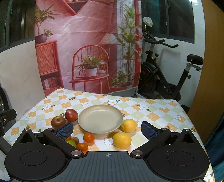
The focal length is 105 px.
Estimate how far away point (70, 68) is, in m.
0.961
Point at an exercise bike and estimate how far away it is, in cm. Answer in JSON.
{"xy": [171, 89], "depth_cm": 110.8}
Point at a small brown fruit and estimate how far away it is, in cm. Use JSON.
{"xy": [75, 140], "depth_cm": 34.3}
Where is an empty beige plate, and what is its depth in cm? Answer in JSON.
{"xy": [101, 119], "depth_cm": 47.5}
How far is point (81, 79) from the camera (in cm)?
107.5
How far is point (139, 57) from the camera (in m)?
1.304
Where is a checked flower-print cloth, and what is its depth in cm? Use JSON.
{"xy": [154, 112], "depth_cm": 51.4}
